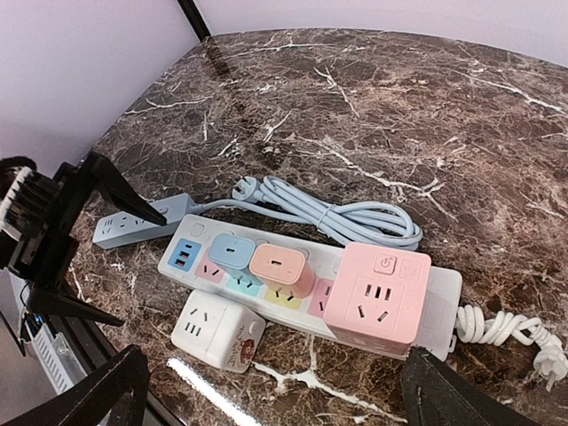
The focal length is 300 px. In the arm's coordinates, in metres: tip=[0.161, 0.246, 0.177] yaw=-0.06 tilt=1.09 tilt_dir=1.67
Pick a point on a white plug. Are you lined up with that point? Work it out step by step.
White plug: pixel (217, 330)
Spot straight below the gripper: (339, 385)
Gap right in the picture: about -0.086 m
Gap up in the picture: about 0.045 m
Picture right, in the arm's axes = (cos(yaw), sin(yaw)) = (cos(-0.06), sin(-0.06)) = (0.998, -0.060)
Picture up, in the arm's axes = (-sin(yaw), cos(yaw)) = (0.060, 0.998)
Move = gap right * picture right + gap up * picture up = -0.086 * (0.998, -0.060) + 0.045 * (0.060, 0.998) = (-0.083, 0.050) m
Target = tip + move = (0.161, 0.246) + (-0.083, 0.050) = (0.078, 0.296) m
Distance to move = sqrt((-0.083)^2 + 0.050^2) = 0.097 m
Lined up (within 0.02 m)? 0.097 >= 0.02, so no
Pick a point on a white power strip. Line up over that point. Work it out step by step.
White power strip: pixel (192, 270)
Spot straight below the gripper: (339, 385)
Gap right in the picture: about -0.136 m
Gap up in the picture: about 0.117 m
Picture right, in the arm's axes = (cos(yaw), sin(yaw)) = (cos(-0.06), sin(-0.06)) = (0.998, -0.060)
Picture up, in the arm's axes = (-sin(yaw), cos(yaw)) = (0.060, 0.998)
Move = gap right * picture right + gap up * picture up = -0.136 * (0.998, -0.060) + 0.117 * (0.060, 0.998) = (-0.129, 0.125) m
Target = tip + move = (0.161, 0.246) + (-0.129, 0.125) = (0.032, 0.371) m
Distance to move = sqrt((-0.129)^2 + 0.125^2) = 0.180 m
Lined up to begin with (within 0.02 m)? 0.180 >= 0.02, so no
